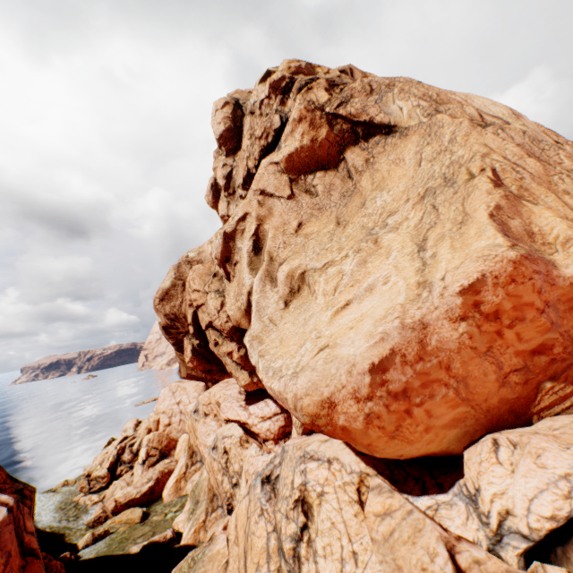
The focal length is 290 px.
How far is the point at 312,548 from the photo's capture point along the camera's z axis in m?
8.60

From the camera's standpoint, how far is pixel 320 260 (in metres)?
10.9

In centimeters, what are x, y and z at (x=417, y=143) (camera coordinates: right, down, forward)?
(605, -658, 1321)

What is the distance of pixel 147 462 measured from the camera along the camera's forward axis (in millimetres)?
34062

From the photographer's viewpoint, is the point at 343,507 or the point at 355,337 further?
the point at 343,507

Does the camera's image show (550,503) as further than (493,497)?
No

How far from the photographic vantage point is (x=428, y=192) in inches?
428

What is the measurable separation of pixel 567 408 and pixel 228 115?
69.8 ft

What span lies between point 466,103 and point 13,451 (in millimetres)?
89459

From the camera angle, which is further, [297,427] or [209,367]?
[209,367]

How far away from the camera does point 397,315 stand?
25.8ft

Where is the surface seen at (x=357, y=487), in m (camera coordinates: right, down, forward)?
(2.22, 6.28, 8.95)

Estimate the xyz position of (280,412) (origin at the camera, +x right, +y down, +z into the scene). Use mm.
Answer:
(-387, 8356, 19031)

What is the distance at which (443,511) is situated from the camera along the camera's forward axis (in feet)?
25.5

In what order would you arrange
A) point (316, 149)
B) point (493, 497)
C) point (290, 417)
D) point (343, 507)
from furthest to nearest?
1. point (290, 417)
2. point (316, 149)
3. point (343, 507)
4. point (493, 497)

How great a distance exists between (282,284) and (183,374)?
30.1 metres

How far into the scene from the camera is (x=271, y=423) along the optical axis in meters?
18.7

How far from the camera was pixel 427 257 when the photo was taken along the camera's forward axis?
28.1ft

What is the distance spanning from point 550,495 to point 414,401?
3.05 metres

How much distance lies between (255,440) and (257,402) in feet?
13.1

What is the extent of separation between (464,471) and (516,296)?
4.96m

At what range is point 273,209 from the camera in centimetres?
1412

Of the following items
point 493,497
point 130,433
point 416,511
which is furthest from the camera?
point 130,433
